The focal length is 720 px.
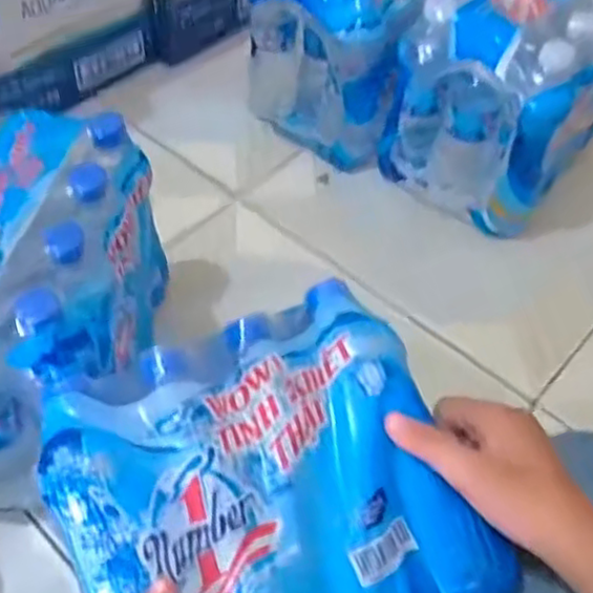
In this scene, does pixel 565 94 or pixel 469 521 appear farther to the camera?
pixel 565 94

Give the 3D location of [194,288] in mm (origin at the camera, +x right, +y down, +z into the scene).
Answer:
(-111, -9, 772)

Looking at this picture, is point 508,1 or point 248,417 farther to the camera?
point 508,1

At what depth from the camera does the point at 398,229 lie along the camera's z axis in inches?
35.07

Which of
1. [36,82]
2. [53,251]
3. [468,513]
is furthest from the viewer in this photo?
[36,82]

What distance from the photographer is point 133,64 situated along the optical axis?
95.8cm

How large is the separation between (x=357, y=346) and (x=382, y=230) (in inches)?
17.85

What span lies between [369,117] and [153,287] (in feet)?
1.10

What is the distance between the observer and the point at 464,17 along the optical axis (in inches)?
28.26

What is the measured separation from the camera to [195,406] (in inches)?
16.75

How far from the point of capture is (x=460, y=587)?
0.43 m

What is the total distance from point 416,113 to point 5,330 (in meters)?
0.51

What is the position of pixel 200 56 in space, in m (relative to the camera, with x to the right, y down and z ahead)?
(-0.134, -0.337, 0.997)

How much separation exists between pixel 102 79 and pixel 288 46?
10.22 inches

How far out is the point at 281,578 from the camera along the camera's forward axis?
407mm

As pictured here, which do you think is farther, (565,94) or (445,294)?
(445,294)

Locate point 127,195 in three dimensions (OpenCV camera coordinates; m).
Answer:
(-0.144, -0.086, 0.599)

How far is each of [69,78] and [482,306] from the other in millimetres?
585

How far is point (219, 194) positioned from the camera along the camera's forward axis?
2.871 feet

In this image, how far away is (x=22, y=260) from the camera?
1.593ft

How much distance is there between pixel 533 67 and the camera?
685 mm

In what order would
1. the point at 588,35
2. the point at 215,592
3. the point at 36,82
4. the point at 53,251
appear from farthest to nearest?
the point at 36,82, the point at 588,35, the point at 53,251, the point at 215,592

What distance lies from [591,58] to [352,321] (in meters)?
0.45
